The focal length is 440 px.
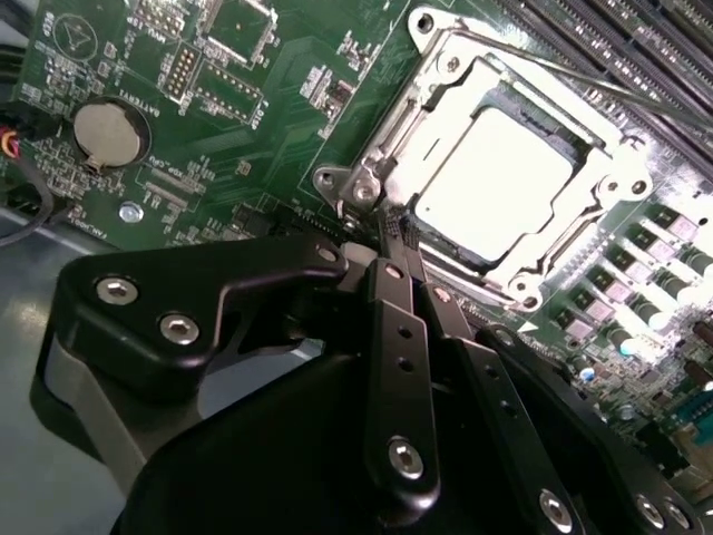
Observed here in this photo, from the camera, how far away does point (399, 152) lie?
140mm

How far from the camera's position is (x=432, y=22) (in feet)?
0.423

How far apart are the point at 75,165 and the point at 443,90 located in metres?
0.123

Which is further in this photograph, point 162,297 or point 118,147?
point 118,147

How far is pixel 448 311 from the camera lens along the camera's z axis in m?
0.120

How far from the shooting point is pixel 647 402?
205 mm

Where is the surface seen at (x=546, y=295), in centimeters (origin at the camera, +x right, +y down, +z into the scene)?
(7.6, 1.3, 17.5)

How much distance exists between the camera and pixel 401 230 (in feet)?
0.496

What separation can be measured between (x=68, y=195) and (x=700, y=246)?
233mm

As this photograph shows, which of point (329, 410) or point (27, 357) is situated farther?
point (27, 357)

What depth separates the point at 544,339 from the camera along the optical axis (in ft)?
0.609

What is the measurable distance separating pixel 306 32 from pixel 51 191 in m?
0.102

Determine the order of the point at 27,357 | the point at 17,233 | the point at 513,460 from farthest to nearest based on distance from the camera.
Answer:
the point at 27,357 > the point at 17,233 > the point at 513,460

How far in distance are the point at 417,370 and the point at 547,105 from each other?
0.102 meters

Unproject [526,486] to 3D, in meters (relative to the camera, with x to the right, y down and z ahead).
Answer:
(0.026, 0.034, 0.066)

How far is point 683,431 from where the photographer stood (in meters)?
0.208

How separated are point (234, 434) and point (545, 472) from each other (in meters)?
0.050

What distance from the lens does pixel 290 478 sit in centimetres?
6.2

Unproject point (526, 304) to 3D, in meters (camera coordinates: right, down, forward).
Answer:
(0.069, 0.016, 0.177)

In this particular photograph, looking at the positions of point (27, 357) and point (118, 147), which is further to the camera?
point (27, 357)

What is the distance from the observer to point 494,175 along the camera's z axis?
14.4 centimetres

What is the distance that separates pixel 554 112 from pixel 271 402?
0.124m

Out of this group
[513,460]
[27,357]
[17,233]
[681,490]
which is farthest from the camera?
[681,490]
